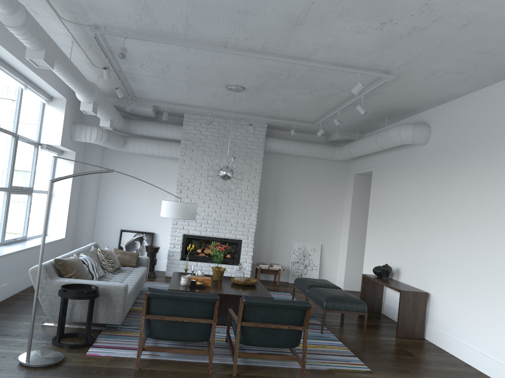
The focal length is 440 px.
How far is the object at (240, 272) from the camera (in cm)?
624.8
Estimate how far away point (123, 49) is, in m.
4.58
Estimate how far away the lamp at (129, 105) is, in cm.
739.3
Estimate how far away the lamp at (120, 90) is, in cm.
641.3
